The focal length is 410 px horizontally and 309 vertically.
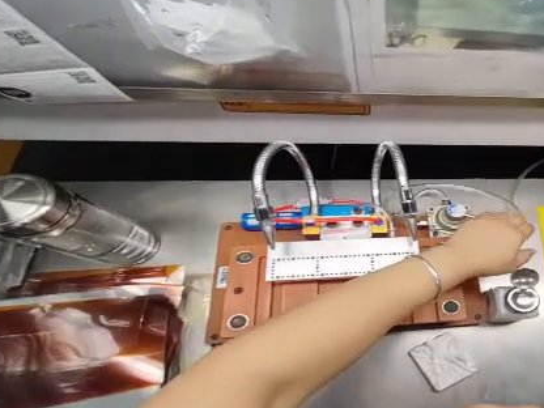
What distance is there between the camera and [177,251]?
2.172 feet

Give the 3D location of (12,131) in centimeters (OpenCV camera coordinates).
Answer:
(-30.9, -12.2, 71.6)

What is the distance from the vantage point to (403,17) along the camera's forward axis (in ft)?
0.955

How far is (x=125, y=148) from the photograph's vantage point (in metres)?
1.853

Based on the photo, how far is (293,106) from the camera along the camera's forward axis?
0.444 metres

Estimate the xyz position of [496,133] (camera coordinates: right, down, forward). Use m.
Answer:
(0.297, -0.134, 0.511)

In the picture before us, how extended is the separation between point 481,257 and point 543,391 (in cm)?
28.5

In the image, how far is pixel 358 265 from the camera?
0.460m

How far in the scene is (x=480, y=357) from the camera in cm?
46.2

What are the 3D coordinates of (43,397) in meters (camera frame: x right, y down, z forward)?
(-0.236, 0.290, 0.589)

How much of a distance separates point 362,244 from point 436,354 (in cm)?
19.9

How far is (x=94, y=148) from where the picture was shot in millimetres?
1859

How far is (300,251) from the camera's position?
506mm

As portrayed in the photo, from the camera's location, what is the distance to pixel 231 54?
0.321m
